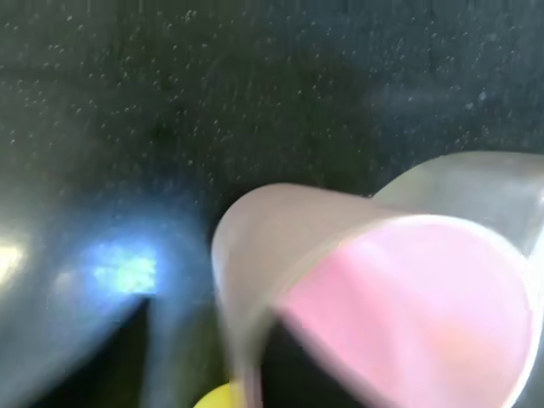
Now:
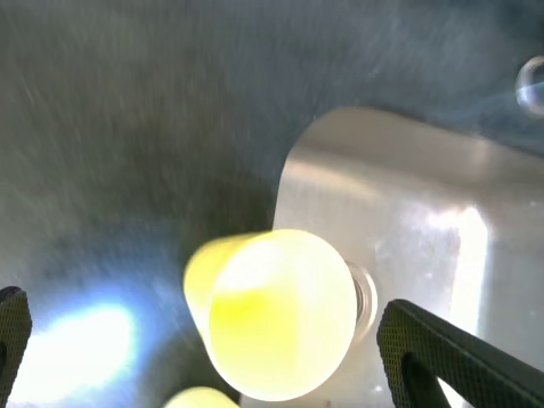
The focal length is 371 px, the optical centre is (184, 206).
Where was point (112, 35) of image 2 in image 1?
[22, 111]
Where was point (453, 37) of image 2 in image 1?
out of view
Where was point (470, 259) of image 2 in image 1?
out of view
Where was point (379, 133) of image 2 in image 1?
[482, 170]
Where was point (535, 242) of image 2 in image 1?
out of view
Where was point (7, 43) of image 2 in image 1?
out of view
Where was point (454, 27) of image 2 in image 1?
out of view
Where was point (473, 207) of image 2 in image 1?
out of view
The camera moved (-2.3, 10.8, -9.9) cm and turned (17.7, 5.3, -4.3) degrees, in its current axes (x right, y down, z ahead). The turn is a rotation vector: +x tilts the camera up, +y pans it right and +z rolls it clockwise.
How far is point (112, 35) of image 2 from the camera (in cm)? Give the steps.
Same point in image 1: (22, 111)
Lens distortion: small
Without the rotation = (22, 111) rotated by (-17.7, -5.3, 4.3) degrees = (-11, 213)
Shift in y = 213 - 35 = 178 px
Pixels from centre = 213 - 206 = 7 px
Depth = (focal length × move down - pixels from centre × move ahead) / shift = (371 × 10.8 - 7 × (-9.9)) / 178 = (4006.8 - (-69.3)) / 178 = 4076.1 / 178 = 22.9 cm
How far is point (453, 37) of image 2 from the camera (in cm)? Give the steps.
Same point in image 1: out of view, so can't triangulate
Estimated depth ≈ 31.1 cm
